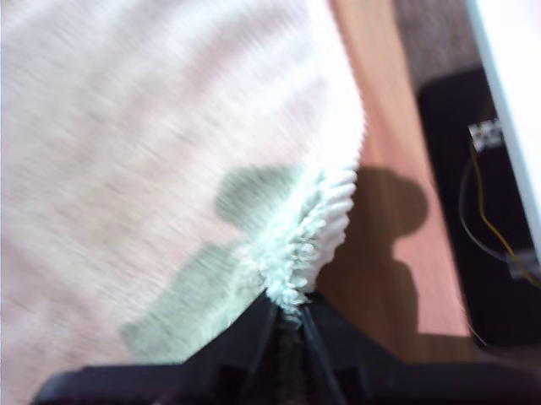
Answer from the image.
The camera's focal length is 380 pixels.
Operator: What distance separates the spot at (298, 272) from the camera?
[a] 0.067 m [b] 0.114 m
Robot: b
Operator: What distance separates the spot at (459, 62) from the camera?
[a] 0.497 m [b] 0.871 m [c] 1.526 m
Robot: b
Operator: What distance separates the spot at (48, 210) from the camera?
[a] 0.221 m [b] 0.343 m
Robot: a
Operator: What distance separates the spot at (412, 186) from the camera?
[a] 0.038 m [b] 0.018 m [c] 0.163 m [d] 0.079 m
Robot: c
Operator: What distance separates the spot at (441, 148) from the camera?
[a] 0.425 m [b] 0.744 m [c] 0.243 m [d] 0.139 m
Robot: b
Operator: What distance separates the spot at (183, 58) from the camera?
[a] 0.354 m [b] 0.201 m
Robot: b
